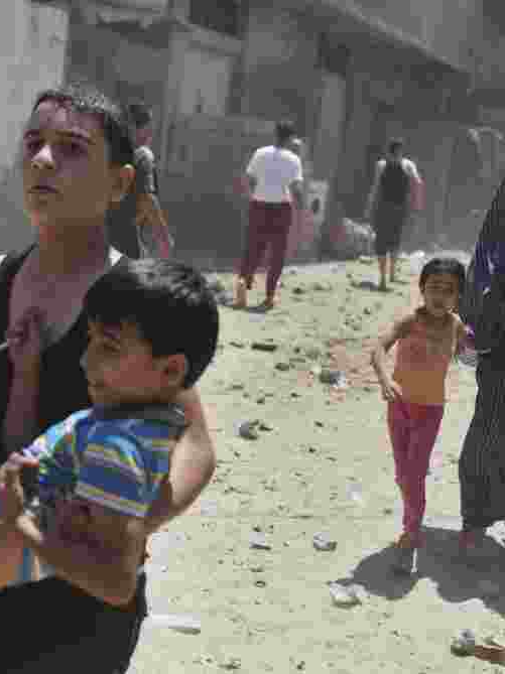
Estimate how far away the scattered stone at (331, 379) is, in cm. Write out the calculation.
Edge pixels: (317, 376), (347, 380)
Actual size: about 20.7 cm
Size in the image = sqrt((347 - 317)^2 + (380 - 376)^2) = 30 px
Focal length: about 1150 px
Distance = focal length * actual size / size in the image = 1150 * 20.7 / 30 = 793.5 cm
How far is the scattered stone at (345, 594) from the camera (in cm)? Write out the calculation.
Edge pixels: (329, 594), (361, 594)
Actual size: about 11.7 cm
Size in the image = 361 - 329 = 32 px
Distance = focal length * actual size / size in the image = 1150 * 11.7 / 32 = 420.5 cm
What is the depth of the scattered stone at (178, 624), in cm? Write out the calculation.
Edge pixels: (148, 617), (201, 626)
Actual size: about 17.9 cm
Size in the image = sqrt((201 - 148)^2 + (626 - 617)^2) = 54 px
Distance = focal length * actual size / size in the image = 1150 * 17.9 / 54 = 381.2 cm
